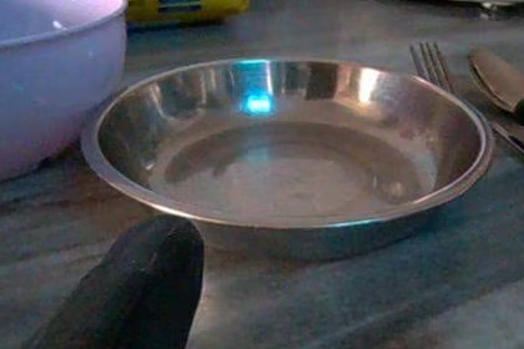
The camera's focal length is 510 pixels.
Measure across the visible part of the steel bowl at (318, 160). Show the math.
Real span ≈ 14.2 cm
Opposite edges: (81, 147), (487, 170)
Span in the image = √((487 − 81)² + (170 − 147)²) = 407 px
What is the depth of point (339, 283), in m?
0.166
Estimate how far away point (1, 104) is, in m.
0.169
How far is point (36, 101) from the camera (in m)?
0.176
